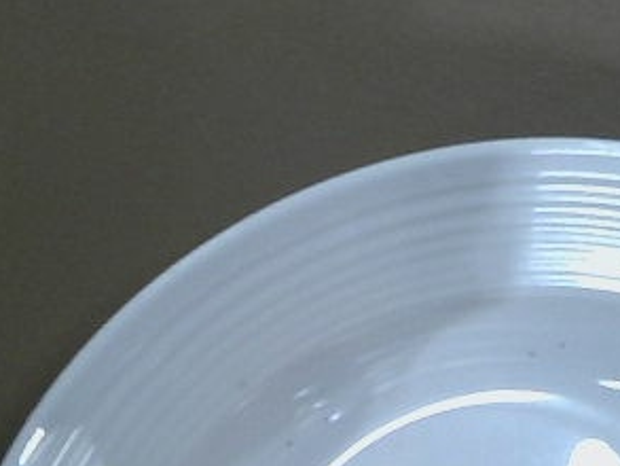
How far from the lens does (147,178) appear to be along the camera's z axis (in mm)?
206

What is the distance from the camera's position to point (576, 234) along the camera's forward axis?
0.585 feet

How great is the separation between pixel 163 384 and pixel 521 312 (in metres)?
0.068

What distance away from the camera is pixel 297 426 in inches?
7.92

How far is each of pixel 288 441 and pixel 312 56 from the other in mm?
79

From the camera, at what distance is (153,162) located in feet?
0.674

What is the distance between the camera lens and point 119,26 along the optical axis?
20.0cm

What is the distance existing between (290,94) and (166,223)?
0.124 ft

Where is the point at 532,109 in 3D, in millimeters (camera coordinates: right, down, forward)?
(47, -26, 208)

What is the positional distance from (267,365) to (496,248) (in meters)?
0.047

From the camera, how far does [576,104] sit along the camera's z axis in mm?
208

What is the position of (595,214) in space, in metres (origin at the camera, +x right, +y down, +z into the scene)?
(0.051, -0.003, 0.177)

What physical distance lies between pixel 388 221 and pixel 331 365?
0.032 m

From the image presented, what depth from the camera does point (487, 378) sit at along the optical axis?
205mm

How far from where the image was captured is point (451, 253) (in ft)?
0.585

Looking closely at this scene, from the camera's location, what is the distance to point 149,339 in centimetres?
17.6

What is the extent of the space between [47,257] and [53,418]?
43 mm

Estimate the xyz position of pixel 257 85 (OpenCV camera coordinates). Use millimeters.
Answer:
(-11, -31, 204)
